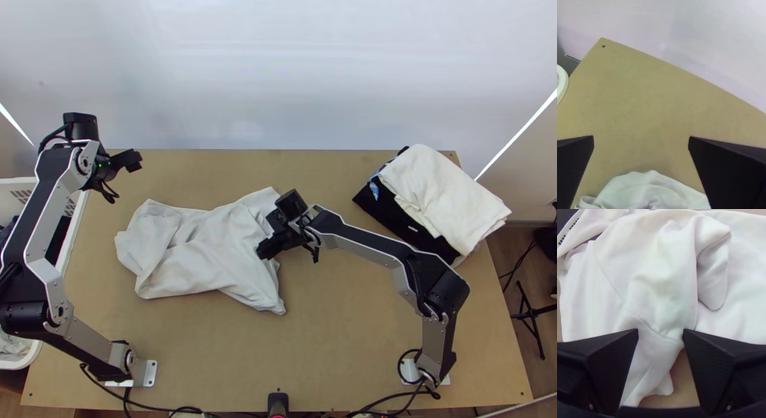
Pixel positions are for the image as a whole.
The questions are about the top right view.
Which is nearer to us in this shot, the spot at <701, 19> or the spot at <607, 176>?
The spot at <607, 176>
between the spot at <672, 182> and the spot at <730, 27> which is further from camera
The spot at <730, 27>
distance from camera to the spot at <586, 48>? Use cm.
64.8 cm
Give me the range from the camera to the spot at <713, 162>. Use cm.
7.8 cm
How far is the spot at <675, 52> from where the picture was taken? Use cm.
49.3 cm
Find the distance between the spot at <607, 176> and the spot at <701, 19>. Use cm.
41.1 cm
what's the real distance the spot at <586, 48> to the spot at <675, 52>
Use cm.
42.5 cm
